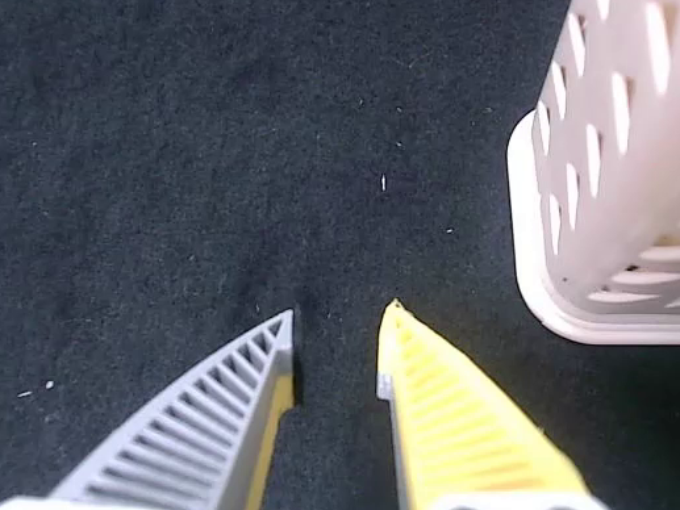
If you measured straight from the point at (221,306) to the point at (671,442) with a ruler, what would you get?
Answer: 4.8 inches
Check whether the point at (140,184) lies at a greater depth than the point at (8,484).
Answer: Yes
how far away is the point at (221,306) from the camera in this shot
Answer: 6.8 inches
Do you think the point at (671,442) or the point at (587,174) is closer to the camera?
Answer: The point at (587,174)
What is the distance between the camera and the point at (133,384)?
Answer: 6.6 inches
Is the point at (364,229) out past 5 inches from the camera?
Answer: Yes
